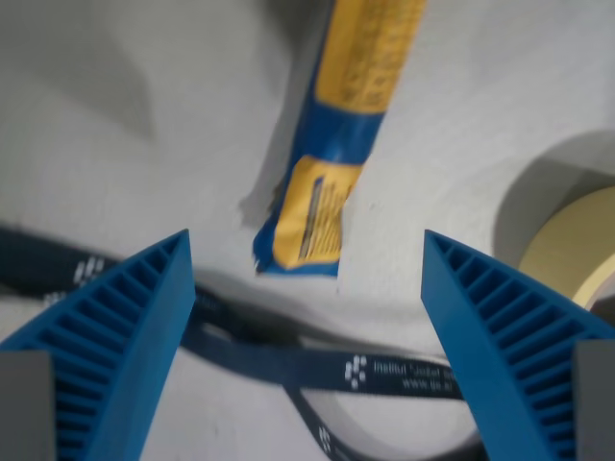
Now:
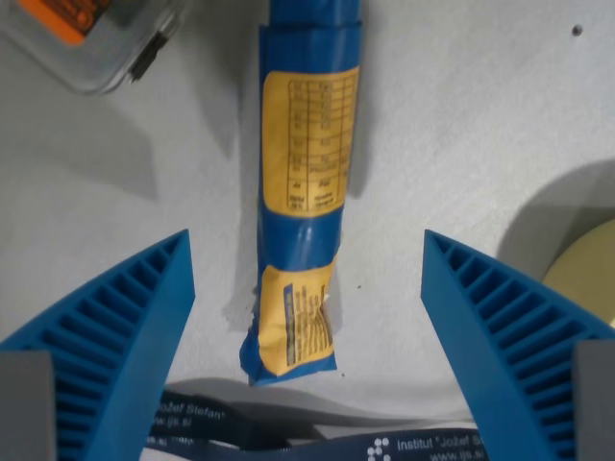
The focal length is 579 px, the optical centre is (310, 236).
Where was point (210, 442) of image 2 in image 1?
[205, 326]
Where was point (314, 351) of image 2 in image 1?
[325, 250]
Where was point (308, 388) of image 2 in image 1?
[302, 297]
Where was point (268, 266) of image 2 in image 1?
[304, 156]
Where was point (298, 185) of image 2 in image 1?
[355, 77]
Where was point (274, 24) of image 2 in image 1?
out of view
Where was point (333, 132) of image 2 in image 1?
[400, 32]
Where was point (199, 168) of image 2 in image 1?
[252, 55]
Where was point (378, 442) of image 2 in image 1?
[356, 358]
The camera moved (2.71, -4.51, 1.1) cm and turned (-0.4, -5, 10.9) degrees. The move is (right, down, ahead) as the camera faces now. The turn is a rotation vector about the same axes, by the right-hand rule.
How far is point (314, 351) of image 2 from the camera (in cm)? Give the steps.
Match in image 1: (325, 250)
Lens distortion: small
Without the rotation = (325, 250) rotated by (0.4, 5, -10.9) degrees = (378, 238)
Disparity in y = 238 − 351 = -113 px
Pixels from centre = 238 − 236 = 2 px
Depth = (focal length × move down − pixels from centre × move ahead) / disparity = (579 × (-4.51) − 2 × 1.1) / (-113) = (-2611.29 − 2.2) / (-113) = -2613.49 / (-113) = 23.1 cm
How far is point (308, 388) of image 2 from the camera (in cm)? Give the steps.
Match in image 1: (302, 297)
Lens distortion: small
Without the rotation = (302, 297) rotated by (0.4, 5, -10.9) degrees = (364, 289)
Disparity in y = 289 − 388 = -99 px
Pixels from centre = 289 − 236 = 53 px
Depth = (focal length × move down − pixels from centre × move ahead) / disparity = (579 × (-4.51) − 53 × 1.1) / (-99) = (-2611.29 − 58.3) / (-99) = -2669.59 / (-99) = 27.0 cm
